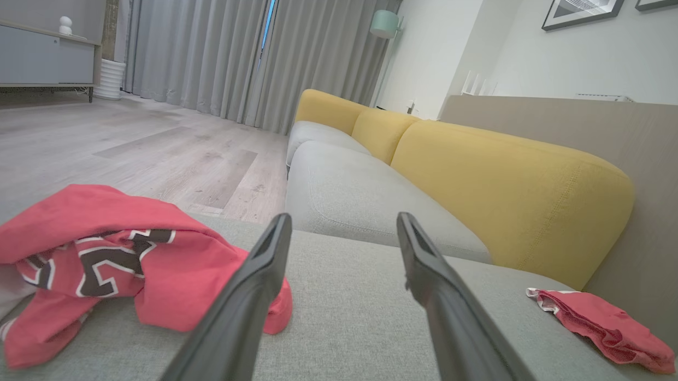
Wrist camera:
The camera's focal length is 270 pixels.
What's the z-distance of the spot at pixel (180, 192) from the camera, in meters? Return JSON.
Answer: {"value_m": 1.23}
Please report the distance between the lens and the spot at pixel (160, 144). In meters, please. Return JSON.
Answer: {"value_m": 1.77}
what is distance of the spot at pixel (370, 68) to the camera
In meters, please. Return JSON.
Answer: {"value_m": 3.50}
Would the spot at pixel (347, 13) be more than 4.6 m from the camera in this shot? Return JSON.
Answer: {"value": false}
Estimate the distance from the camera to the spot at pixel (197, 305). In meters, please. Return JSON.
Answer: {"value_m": 0.20}
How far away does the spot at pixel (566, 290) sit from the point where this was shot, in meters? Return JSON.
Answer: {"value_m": 0.58}
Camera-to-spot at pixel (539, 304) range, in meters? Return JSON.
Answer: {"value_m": 0.41}
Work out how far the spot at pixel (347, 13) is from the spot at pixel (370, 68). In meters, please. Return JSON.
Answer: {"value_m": 0.68}
